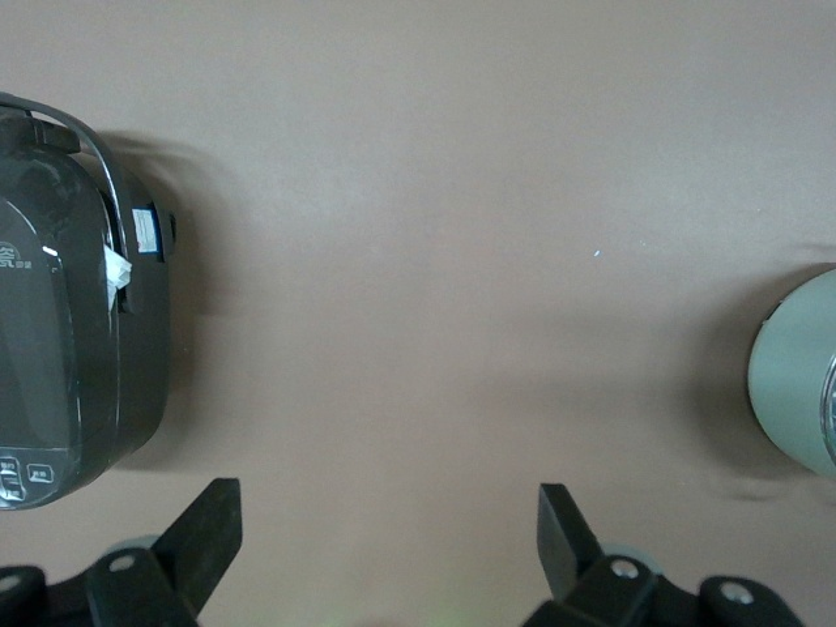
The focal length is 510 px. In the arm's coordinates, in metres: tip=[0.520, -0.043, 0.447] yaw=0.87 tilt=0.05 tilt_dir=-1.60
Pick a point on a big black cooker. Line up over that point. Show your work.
Big black cooker: pixel (65, 302)
Spot straight below the gripper: (428, 326)
Gap right in the image ≈ -0.304 m
Gap up in the image ≈ 0.052 m
Image right, in the arm's axes = (cos(yaw), sin(yaw)) = (cos(0.87), sin(0.87)) = (0.645, 0.764)
Image up, in the arm's axes = (-sin(yaw), cos(yaw)) = (-0.764, 0.645)
Move = gap right * image right + gap up * image up = -0.304 * (0.645, 0.764) + 0.052 * (-0.764, 0.645) = (-0.236, -0.199) m
New position = tip + move = (0.520, -0.043) + (-0.236, -0.199) = (0.284, -0.242) m
Length of the move = sqrt((-0.236)^2 + (-0.199)^2) = 0.309 m
Lined up to begin with (within 0.02 m)? 0.309 >= 0.02, so no
